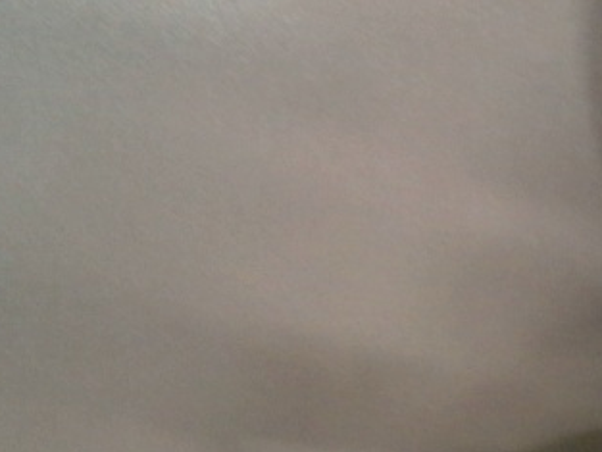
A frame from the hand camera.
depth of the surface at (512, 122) 7.6 in
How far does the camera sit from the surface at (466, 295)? 8.0 in
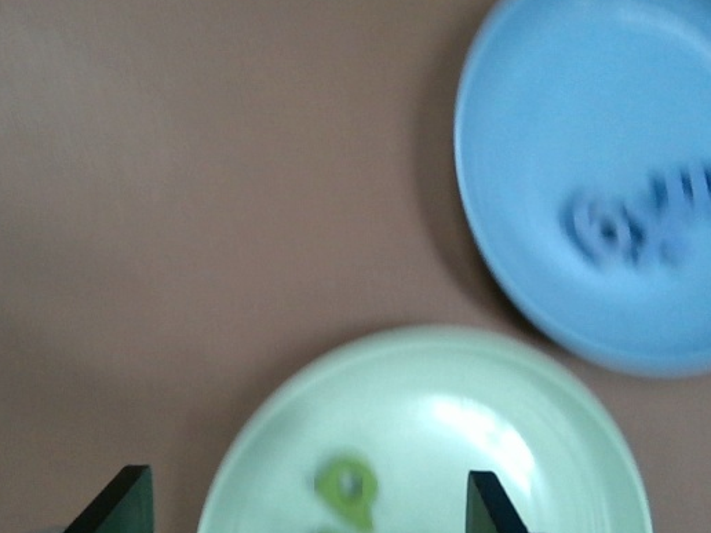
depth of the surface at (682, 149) 11.1 in
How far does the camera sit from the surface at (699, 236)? 11.0 in
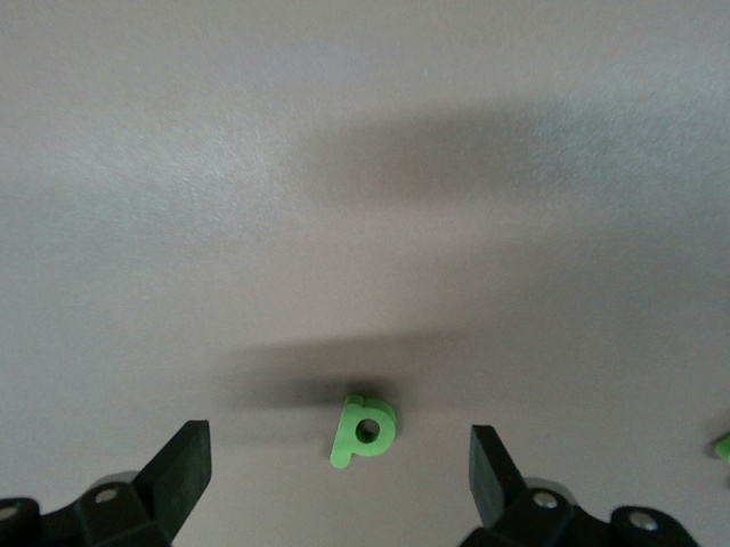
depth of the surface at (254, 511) 8.2 in
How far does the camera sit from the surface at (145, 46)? 6.4 in
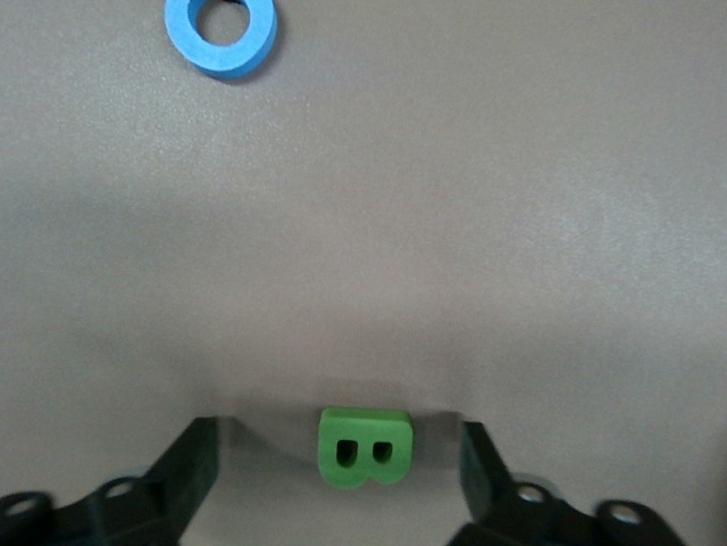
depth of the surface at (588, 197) 5.6 in
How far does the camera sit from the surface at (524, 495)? 4.2 in
